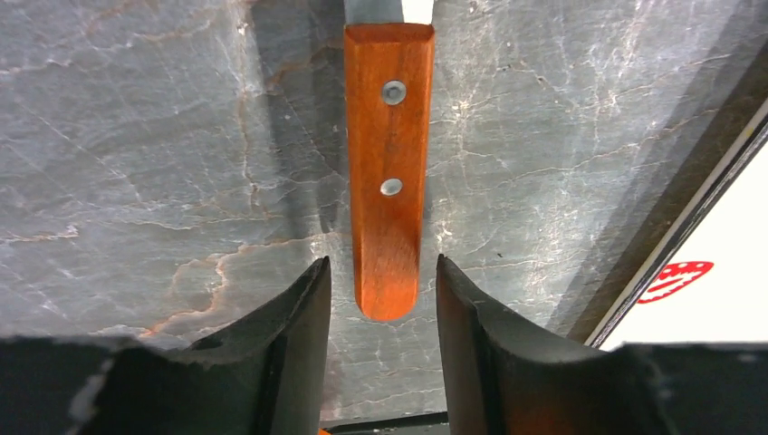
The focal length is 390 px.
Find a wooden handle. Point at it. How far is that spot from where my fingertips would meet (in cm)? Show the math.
Where the fingertips would meet: at (385, 267), depth ≈ 14.9 cm
Wooden handle: at (388, 49), depth ≈ 9.0 cm
Forward = object depth - fingertip depth = 9.0 - 14.9 = -5.9 cm
Right of the fingertips ≈ 0.2 cm
Down from the fingertips ≈ -5.8 cm
Total distance = sqrt(forward^2 + right^2 + down^2) = sqrt((-5.9)^2 + 0.2^2 + (-5.8)^2) = 8.3 cm
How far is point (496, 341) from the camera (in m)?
0.075
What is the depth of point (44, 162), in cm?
12.2
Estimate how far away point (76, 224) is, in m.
0.139
